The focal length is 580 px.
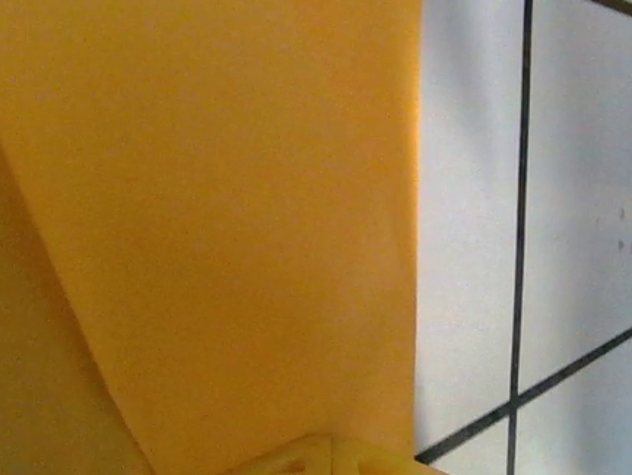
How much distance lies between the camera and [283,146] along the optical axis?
0.275ft

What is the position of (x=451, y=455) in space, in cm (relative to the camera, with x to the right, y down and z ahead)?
(2.9, 4.7, 12.4)

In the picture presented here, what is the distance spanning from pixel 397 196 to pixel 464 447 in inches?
2.48

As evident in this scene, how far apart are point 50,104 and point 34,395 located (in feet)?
0.105

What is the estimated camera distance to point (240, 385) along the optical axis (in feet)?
0.271

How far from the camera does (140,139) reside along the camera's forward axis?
0.069 m

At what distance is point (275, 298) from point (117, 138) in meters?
0.032

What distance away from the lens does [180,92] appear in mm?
72

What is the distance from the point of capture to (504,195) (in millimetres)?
127

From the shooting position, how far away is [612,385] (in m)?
0.185

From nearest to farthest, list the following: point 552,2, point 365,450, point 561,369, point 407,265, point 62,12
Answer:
point 62,12 → point 365,450 → point 407,265 → point 552,2 → point 561,369

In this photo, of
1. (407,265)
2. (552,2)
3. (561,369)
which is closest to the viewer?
(407,265)

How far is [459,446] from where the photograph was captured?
12.6 centimetres

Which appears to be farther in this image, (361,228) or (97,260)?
(361,228)

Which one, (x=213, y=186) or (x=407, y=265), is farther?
(x=407, y=265)

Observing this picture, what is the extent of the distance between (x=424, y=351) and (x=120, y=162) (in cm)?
7.0

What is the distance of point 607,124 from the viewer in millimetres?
162

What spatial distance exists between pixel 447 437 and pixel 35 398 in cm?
8.7

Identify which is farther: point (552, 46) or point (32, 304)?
point (552, 46)

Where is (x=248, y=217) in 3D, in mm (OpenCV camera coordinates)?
(-9, -3, 81)

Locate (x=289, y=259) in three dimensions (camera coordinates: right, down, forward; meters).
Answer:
(-0.004, 0.003, 0.086)

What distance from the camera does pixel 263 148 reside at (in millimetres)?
81

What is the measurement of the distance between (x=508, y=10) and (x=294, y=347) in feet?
0.277
